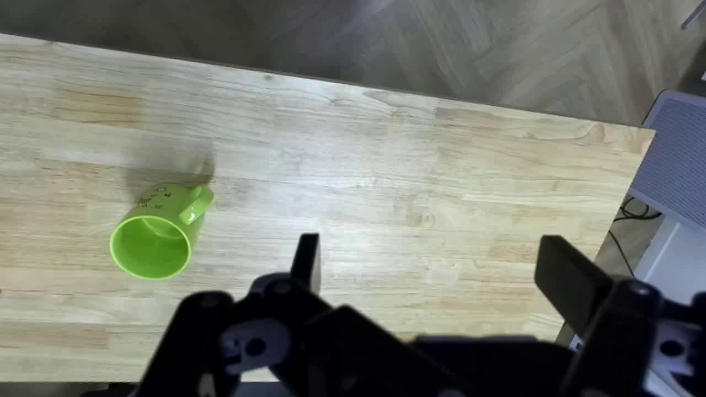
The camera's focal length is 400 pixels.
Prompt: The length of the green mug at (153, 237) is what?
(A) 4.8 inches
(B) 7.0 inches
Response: (A)

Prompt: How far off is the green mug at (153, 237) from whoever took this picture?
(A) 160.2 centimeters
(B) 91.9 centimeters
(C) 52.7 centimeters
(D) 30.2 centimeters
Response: (C)

